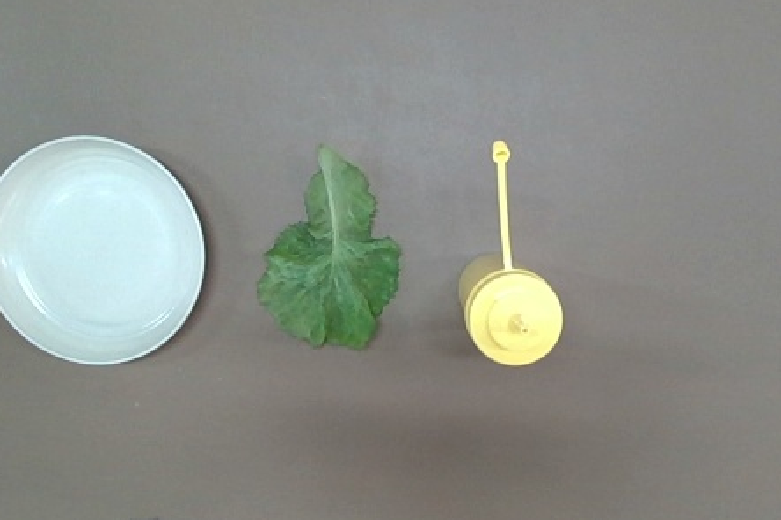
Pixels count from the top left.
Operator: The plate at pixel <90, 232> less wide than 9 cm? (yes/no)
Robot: No
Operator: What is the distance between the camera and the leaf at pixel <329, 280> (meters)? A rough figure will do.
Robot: 0.60 m
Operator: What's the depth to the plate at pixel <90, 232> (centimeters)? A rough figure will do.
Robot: 60 cm
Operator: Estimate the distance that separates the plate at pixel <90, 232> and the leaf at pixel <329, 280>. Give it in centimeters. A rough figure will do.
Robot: 22 cm
